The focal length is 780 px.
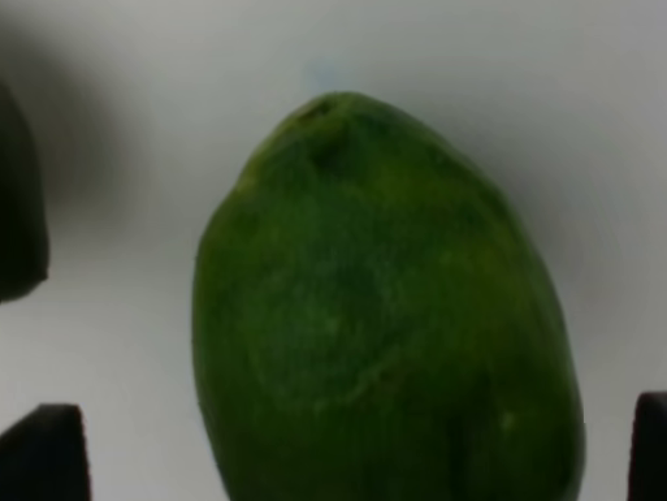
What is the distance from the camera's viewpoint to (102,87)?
0.523 feet

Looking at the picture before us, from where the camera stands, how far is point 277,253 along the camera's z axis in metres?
0.122

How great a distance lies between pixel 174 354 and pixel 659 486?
0.107 metres

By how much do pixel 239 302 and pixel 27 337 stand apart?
0.249ft

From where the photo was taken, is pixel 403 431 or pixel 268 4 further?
pixel 268 4

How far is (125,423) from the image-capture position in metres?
0.185

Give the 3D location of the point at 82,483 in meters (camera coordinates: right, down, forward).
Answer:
(-0.038, 0.035, 0.119)

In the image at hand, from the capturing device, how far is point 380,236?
122 mm

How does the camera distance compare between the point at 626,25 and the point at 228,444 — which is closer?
the point at 228,444

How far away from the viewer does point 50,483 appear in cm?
10.7

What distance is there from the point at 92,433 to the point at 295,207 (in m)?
0.094

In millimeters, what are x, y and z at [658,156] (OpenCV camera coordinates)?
(70, -20, 170)

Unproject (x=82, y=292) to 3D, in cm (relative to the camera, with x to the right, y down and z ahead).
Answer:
(-5.5, 0.9, 17.4)

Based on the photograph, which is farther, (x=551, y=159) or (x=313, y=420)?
(x=551, y=159)

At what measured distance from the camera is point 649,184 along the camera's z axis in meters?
0.172

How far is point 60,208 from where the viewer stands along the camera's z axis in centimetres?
16.7

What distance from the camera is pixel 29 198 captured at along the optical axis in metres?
0.149

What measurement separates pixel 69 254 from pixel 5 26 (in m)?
0.048

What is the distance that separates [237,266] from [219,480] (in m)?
0.087

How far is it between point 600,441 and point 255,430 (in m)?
0.106

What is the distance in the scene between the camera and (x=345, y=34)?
158 mm
